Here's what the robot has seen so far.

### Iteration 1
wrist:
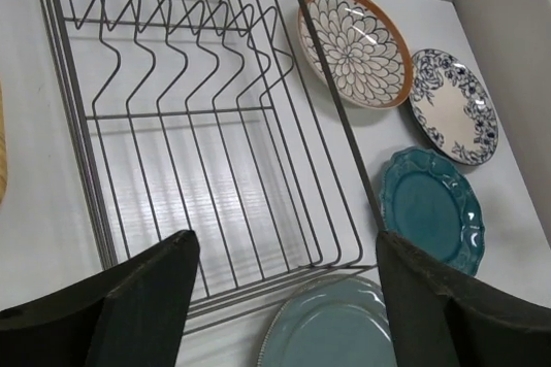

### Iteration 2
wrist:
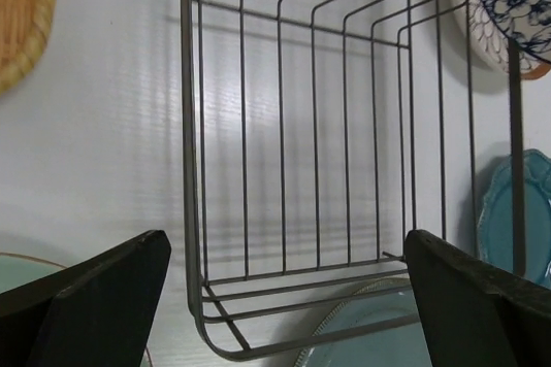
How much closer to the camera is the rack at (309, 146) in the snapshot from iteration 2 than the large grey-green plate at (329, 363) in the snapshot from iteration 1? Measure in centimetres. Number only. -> 9.6
